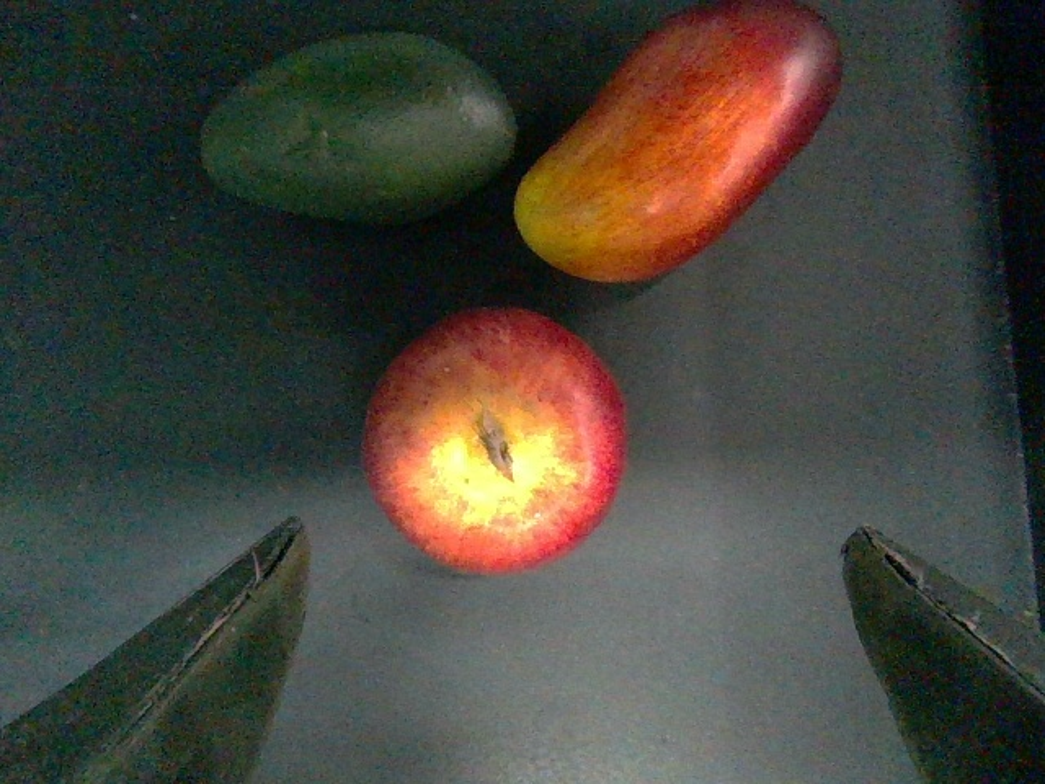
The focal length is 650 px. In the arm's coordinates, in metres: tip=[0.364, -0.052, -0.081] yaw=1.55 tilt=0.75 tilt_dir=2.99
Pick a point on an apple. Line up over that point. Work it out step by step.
Apple: at (495, 441)
Going straight down, the gripper lands at: (519, 543)
Error right in the picture ≈ -0.007 m
Error up in the picture ≈ 0.025 m
Picture right, in the arm's axes = (cos(yaw), sin(yaw)) = (cos(1.55), sin(1.55)) = (0.021, 1.000)
Picture up, in the arm's axes = (-sin(yaw), cos(yaw)) = (-1.000, 0.021)
Move = error right × picture right + error up × picture up = -0.007 × (0.021, 1.000) + 0.025 × (-1.000, 0.021) = (-0.025, -0.006) m
Target = tip + move = (0.364, -0.052) + (-0.025, -0.006) = (0.339, -0.058) m
Distance to move = √((-0.025)² + (-0.006)²) = 0.026 m
Lined up before moving (within 0.02 m)? 0.026 ≥ 0.02, so no
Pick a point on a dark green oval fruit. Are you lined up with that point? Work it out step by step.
Dark green oval fruit: at (358, 128)
Going straight down, the gripper lands at: (519, 543)
Error right in the picture ≈ -0.049 m
Error up in the picture ≈ 0.118 m
Picture right, in the arm's axes = (cos(yaw), sin(yaw)) = (cos(1.55), sin(1.55)) = (0.021, 1.000)
Picture up, in the arm's axes = (-sin(yaw), cos(yaw)) = (-1.000, 0.021)
Move = error right × picture right + error up × picture up = -0.049 × (0.021, 1.000) + 0.118 × (-1.000, 0.021) = (-0.119, -0.047) m
Target = tip + move = (0.364, -0.052) + (-0.119, -0.047) = (0.245, -0.099) m
Distance to move = √((-0.119)² + (-0.047)²) = 0.128 m
Lined up (within 0.02 m)? 0.128 ≥ 0.02, so no
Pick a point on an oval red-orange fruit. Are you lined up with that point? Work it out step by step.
Oval red-orange fruit: at (678, 138)
Going straight down, the gripper lands at: (519, 543)
Error right in the picture ≈ 0.046 m
Error up in the picture ≈ 0.119 m
Picture right, in the arm's axes = (cos(yaw), sin(yaw)) = (cos(1.55), sin(1.55)) = (0.021, 1.000)
Picture up, in the arm's axes = (-sin(yaw), cos(yaw)) = (-1.000, 0.021)
Move = error right × picture right + error up × picture up = 0.046 × (0.021, 1.000) + 0.119 × (-1.000, 0.021) = (-0.118, 0.048) m
Target = tip + move = (0.364, -0.052) + (-0.118, 0.048) = (0.246, -0.004) m
Distance to move = √((-0.118)² + 0.048²) = 0.127 m
Lined up (within 0.02 m)? 0.127 ≥ 0.02, so no
